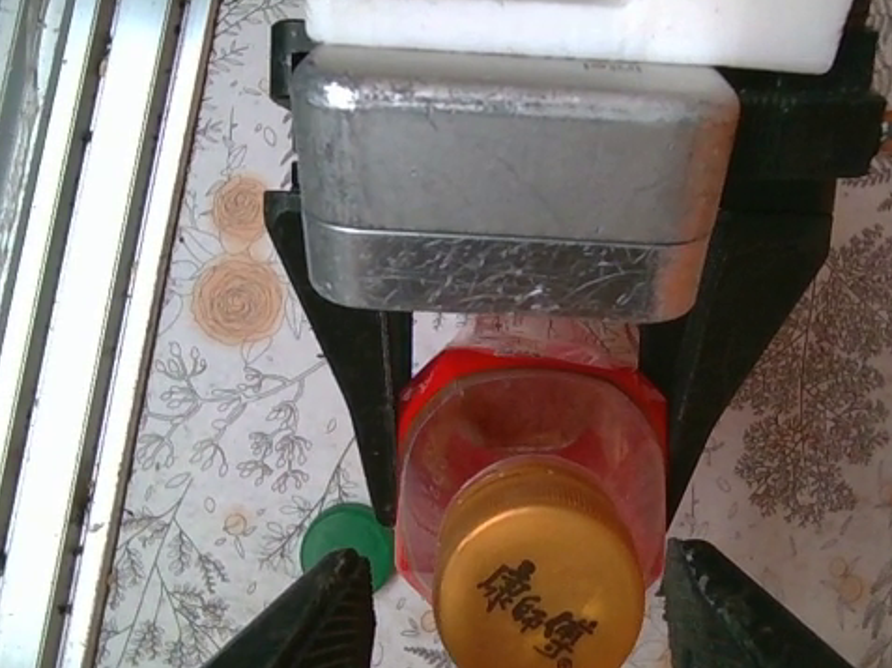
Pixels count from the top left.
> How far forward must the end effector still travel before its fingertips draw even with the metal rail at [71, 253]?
22.2 centimetres along the approach axis.
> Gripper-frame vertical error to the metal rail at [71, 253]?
You'd move 3.8 centimetres down.
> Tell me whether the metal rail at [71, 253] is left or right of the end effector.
left
